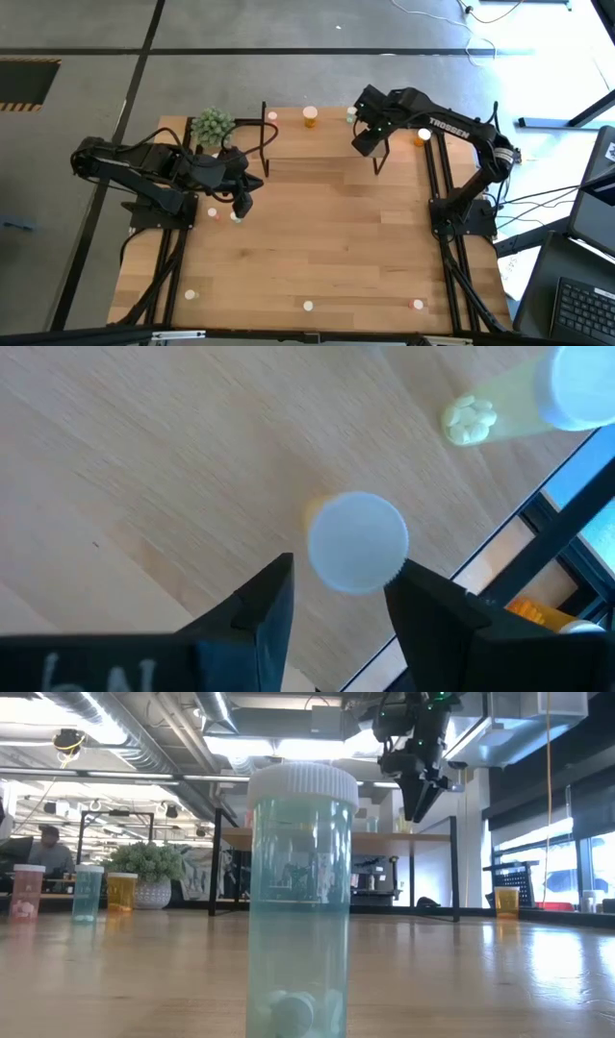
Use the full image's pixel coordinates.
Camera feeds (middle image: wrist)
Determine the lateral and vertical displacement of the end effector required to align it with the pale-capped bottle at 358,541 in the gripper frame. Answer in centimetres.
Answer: Right by 0.2 centimeters; up by 2.3 centimeters.
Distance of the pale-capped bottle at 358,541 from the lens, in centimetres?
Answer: 7.6 centimeters.
